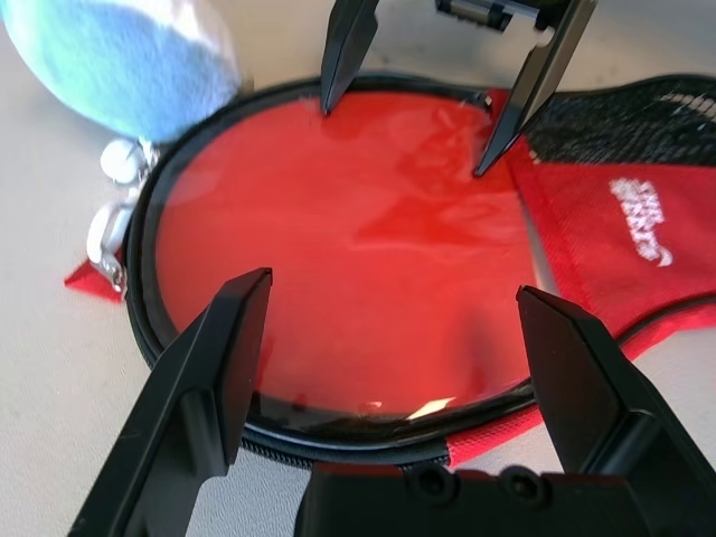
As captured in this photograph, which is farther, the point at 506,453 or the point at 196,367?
the point at 506,453

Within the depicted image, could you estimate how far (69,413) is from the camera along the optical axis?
0.509ft

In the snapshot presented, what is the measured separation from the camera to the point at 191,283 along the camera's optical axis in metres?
0.166

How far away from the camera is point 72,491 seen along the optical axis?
144mm

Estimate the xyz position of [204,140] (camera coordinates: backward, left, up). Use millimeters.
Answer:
(-201, 70, 60)

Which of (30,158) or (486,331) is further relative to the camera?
(30,158)

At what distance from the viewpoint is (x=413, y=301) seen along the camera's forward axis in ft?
0.533

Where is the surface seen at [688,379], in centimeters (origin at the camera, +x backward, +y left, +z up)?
(-16.1, -12.1, -4.0)

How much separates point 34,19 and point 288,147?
105 mm

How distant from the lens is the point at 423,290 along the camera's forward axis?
16.4 cm

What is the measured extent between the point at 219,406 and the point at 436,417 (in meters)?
0.081

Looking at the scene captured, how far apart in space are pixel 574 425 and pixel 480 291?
0.076m

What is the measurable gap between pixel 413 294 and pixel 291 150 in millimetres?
89

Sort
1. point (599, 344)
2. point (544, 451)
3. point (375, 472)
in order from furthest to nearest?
1. point (544, 451)
2. point (599, 344)
3. point (375, 472)

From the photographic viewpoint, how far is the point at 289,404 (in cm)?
14.2

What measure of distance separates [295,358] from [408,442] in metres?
0.047

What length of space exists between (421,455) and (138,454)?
8.8cm

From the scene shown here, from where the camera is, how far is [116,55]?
179 millimetres

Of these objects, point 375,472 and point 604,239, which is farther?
point 604,239

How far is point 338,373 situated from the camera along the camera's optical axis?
0.149 metres

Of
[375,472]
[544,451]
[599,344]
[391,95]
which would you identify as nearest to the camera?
[375,472]

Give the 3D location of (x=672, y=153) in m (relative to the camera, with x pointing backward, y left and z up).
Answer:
(-0.183, -0.132, 0.049)

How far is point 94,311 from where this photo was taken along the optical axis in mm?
174
